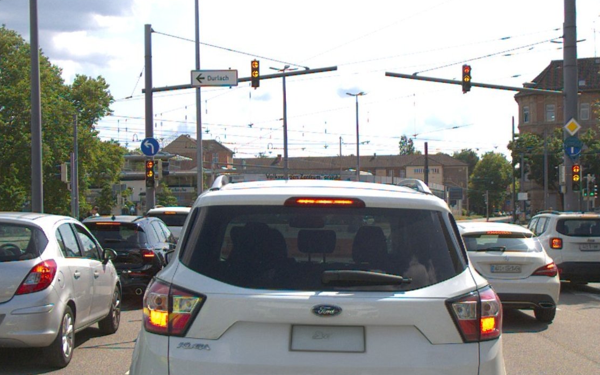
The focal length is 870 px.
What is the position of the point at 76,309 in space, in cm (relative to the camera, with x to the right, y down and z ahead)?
(-229, 119, 885)

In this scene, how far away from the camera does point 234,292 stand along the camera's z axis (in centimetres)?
359

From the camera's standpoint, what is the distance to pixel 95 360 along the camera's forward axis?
9.08 m

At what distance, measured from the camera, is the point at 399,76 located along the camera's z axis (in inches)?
1123

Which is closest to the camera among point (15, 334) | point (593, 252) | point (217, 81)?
point (15, 334)

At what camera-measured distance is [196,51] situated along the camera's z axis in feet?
115

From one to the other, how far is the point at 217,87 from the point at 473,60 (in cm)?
842

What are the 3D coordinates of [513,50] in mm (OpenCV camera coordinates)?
(7001, -4274, 28691)

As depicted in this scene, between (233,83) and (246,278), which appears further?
(233,83)

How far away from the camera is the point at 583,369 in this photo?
8895mm

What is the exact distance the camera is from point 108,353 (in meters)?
9.52

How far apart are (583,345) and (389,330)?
777 centimetres

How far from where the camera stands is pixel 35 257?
8.15 m

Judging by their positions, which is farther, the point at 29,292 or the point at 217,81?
the point at 217,81

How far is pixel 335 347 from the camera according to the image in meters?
3.68

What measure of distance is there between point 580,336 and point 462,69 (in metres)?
17.9

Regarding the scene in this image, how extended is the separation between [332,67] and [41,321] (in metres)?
21.0

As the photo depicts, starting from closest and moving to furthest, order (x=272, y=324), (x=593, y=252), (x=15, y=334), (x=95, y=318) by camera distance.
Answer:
(x=272, y=324)
(x=15, y=334)
(x=95, y=318)
(x=593, y=252)

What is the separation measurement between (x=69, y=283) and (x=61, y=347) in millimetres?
637

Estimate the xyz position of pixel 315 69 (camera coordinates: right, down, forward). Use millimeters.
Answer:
(548, -4046, 31319)

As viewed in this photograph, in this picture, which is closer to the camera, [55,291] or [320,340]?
[320,340]

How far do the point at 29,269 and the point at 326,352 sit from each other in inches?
209

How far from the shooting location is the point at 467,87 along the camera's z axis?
2835 cm
